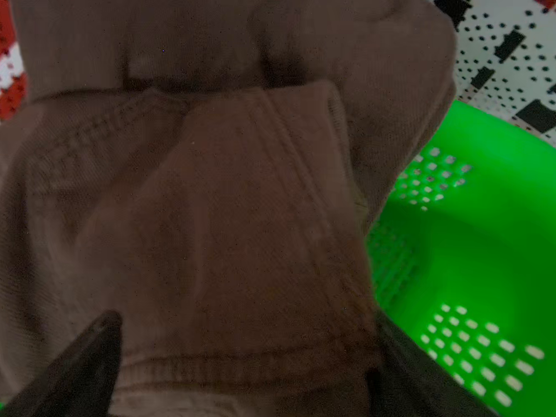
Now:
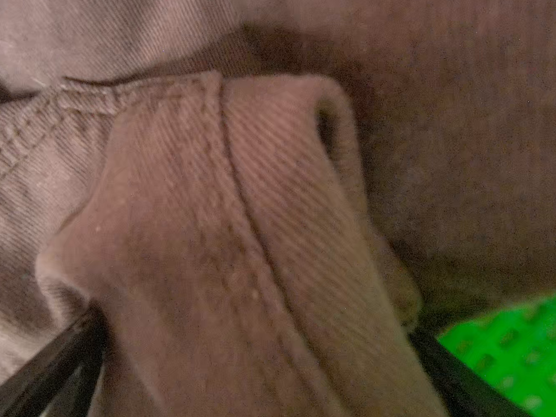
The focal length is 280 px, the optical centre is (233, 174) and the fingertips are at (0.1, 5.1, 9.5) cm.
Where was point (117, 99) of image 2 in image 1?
[188, 104]
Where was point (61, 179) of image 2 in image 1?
[140, 144]
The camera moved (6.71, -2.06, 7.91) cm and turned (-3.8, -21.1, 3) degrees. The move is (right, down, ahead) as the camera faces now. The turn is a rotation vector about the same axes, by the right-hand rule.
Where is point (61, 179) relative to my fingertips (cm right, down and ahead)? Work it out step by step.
Match in image 1: (140, 144)
Lens distortion: small
Without the rotation = (140, 144) rotated by (3.8, 21.1, -3) degrees = (244, 129)
Parallax in x = 244 - 61 = 183 px
Pixels from centre = 244 - 233 = 11 px
Depth = (focal length * move right - pixels from centre * move ahead) / parallax = (280 * 6.71 - 11 * 7.91) / 183 = (1878.8 - 87.01) / 183 = 1791.79 / 183 = 9.8 cm
Right of the camera = (x - centre x) * depth / focal length = (61 - 233) * 9.8 / 280 = -6.0 cm
Down from the camera = (y - centre y) * depth / focal length = (179 - 174) * 9.8 / 280 = 0.2 cm
From the fingertips = (right, down, depth) - fingertips = (-6.0, 0.2, 9.8) - (0.1, 5.1, 9.5) = (-6.1, -4.9, 0.3) cm
Between the fingers? no
